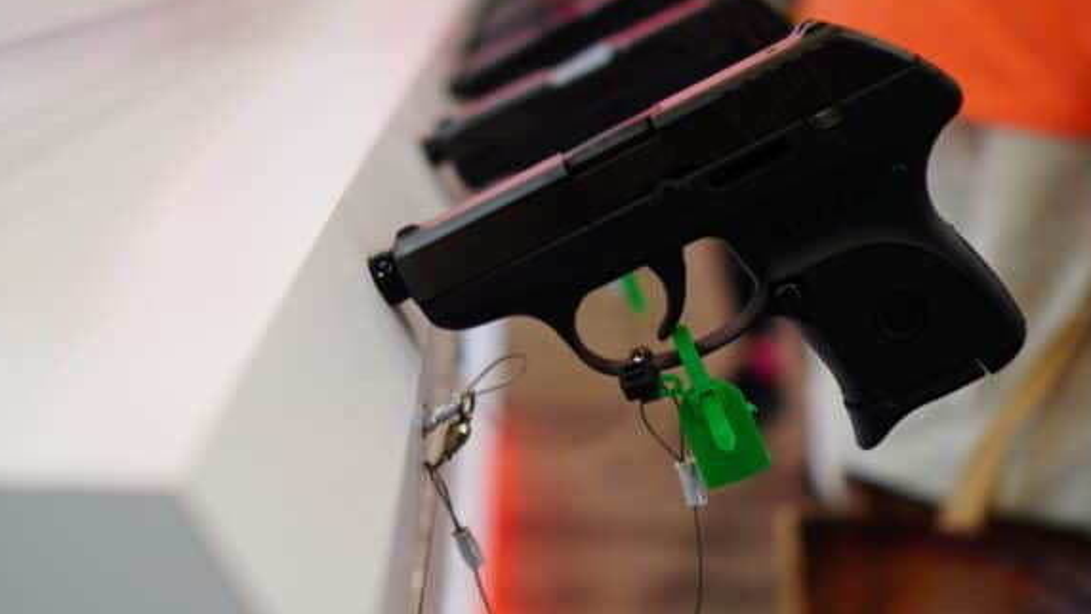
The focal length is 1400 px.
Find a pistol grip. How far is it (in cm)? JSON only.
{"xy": [903, 323], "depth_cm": 30.3}
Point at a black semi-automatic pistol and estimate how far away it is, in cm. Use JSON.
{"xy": [775, 212], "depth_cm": 29.0}
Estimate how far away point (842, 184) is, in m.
0.292
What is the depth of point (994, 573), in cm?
64.6
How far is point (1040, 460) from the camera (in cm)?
59.9
